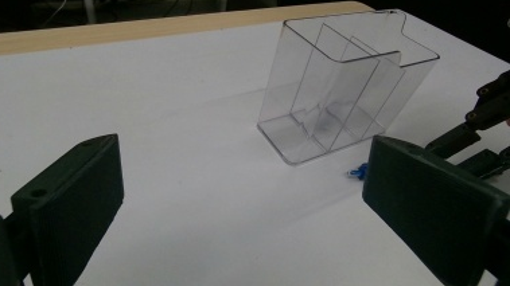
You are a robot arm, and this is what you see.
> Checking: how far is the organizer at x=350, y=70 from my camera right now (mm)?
188 mm
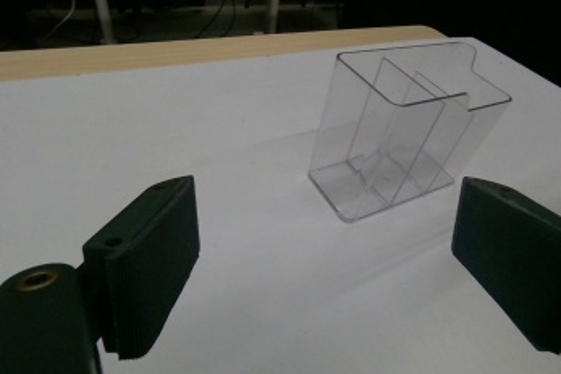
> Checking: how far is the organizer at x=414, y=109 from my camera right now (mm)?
195 mm
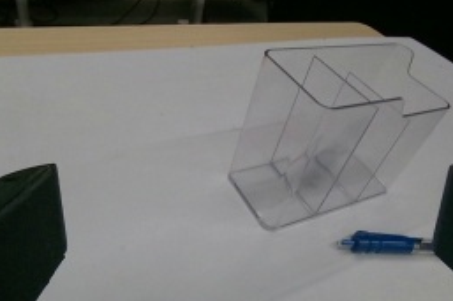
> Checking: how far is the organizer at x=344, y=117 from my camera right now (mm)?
199 mm
